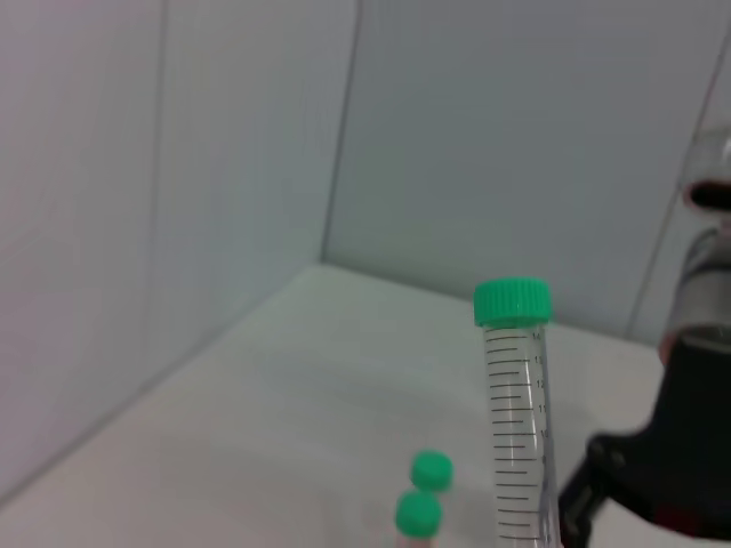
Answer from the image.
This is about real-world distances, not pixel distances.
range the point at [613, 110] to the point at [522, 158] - 10.3 cm.
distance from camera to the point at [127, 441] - 50.6 cm.
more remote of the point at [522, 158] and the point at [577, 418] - The point at [522, 158].
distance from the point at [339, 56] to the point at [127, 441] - 46.1 cm.
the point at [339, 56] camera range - 75.7 cm.
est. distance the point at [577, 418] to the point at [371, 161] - 37.6 cm.
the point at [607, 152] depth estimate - 74.7 cm.
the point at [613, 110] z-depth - 73.1 cm.
